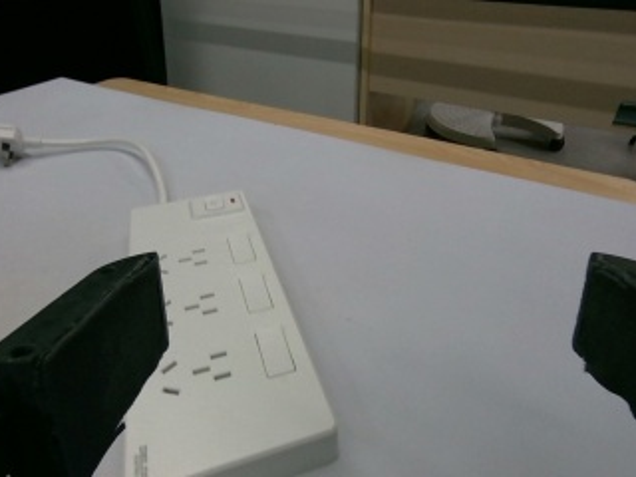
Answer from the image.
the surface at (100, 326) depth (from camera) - 7 cm
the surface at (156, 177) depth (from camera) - 39 cm
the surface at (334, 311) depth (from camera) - 27 cm
